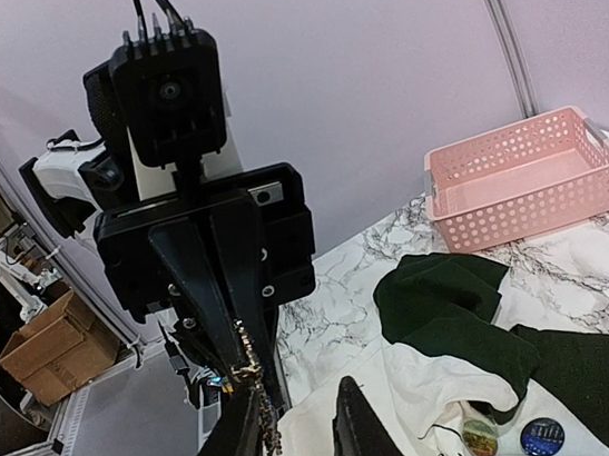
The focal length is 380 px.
Is the round blue badge less than 0.2 meters from the gripper's fingertips? Write 1 for yes and 0 for no. 0
